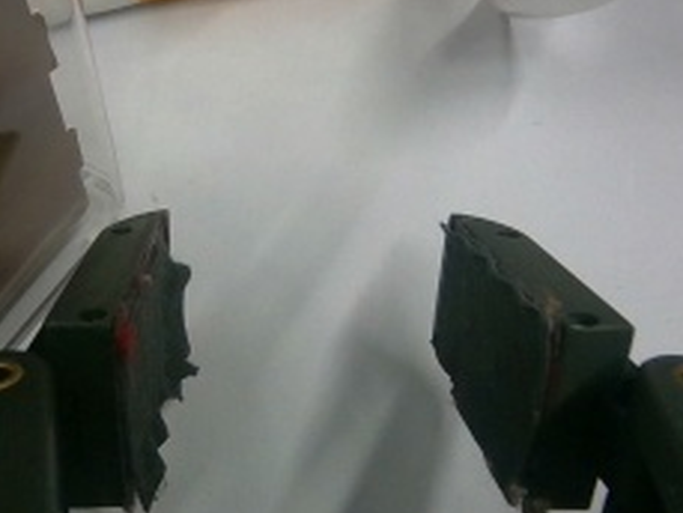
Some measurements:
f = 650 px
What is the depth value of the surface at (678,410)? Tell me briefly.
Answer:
Approximately 6.7 centimeters.
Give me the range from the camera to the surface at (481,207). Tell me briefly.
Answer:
It's about 14.0 centimeters away.
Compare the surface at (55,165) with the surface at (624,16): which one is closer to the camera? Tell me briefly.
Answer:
The surface at (55,165) is nearer the lens.
